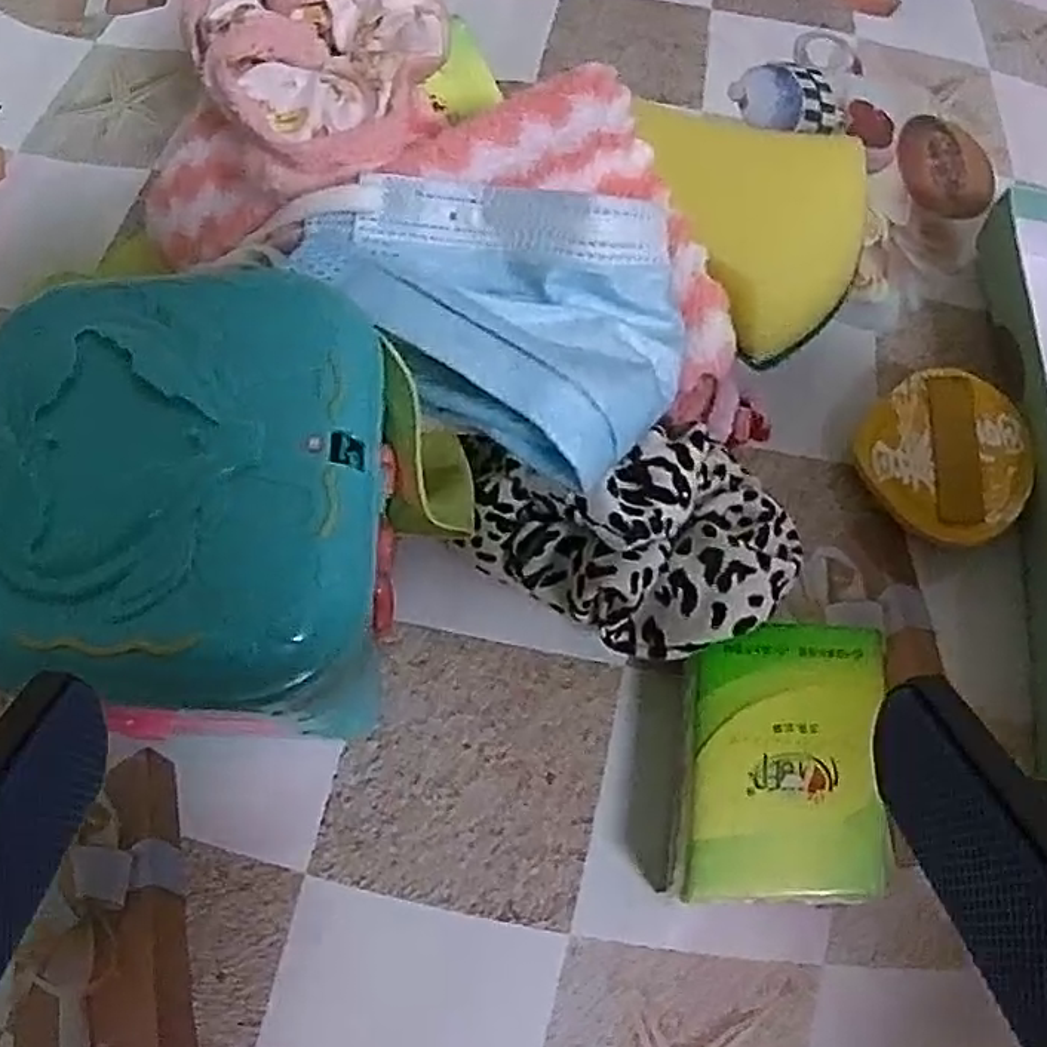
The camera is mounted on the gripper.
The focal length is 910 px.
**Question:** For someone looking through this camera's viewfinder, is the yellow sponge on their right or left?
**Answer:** Right

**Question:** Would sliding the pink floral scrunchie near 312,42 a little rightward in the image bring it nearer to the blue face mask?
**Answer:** Yes

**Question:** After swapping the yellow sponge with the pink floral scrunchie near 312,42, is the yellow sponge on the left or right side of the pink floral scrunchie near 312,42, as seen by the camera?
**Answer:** Left

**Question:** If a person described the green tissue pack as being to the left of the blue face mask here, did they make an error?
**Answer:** Yes

